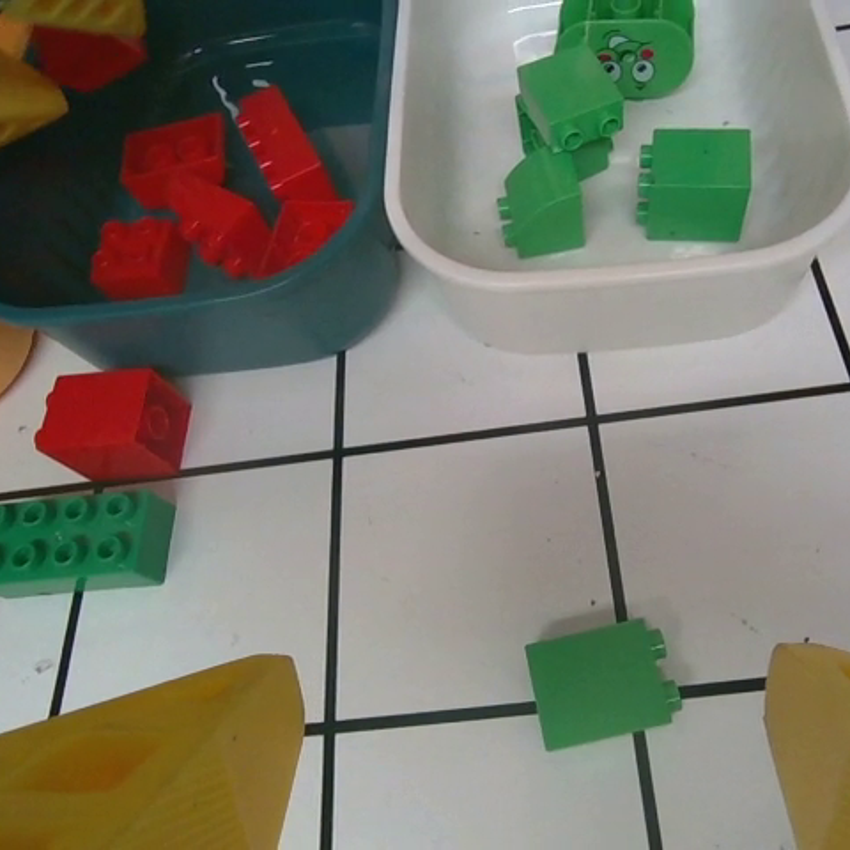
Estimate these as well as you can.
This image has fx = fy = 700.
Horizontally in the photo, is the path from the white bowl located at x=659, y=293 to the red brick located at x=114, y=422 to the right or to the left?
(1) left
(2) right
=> 1
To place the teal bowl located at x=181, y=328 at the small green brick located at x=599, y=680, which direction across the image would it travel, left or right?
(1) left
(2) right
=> 2
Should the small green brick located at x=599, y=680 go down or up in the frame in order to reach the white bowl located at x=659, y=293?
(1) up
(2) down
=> 1
